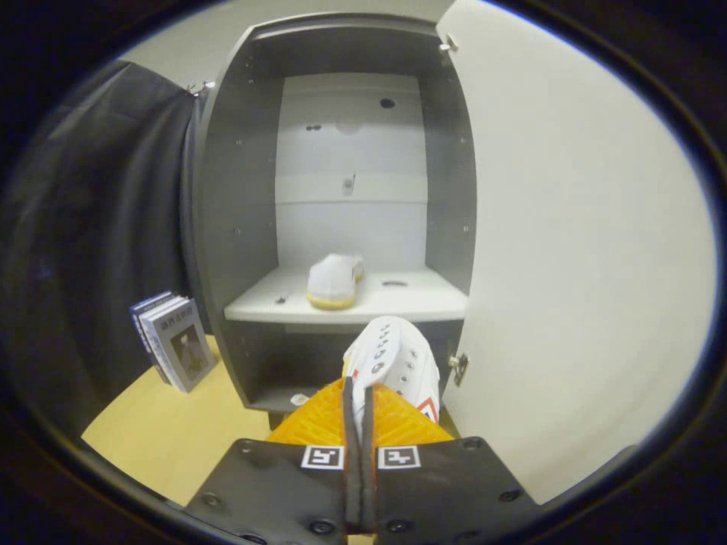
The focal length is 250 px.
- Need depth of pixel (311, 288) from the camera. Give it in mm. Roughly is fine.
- approx. 281 millimetres
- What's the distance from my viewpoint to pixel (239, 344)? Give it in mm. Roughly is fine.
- approx. 335 millimetres
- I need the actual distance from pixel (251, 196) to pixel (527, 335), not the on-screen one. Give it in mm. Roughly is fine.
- approx. 445 millimetres
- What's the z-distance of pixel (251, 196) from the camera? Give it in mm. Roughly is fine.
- approx. 373 millimetres
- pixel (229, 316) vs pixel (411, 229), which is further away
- pixel (411, 229)
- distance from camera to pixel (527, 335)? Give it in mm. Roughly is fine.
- approx. 190 millimetres
